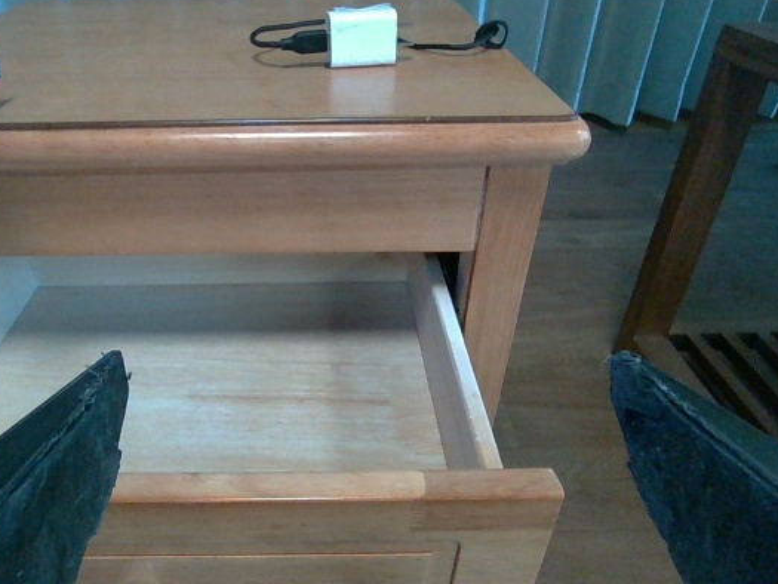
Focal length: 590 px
I can touch the drawer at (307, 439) with my fingertips by moving 0 inches to the left, 9 inches down and 7 inches forward.
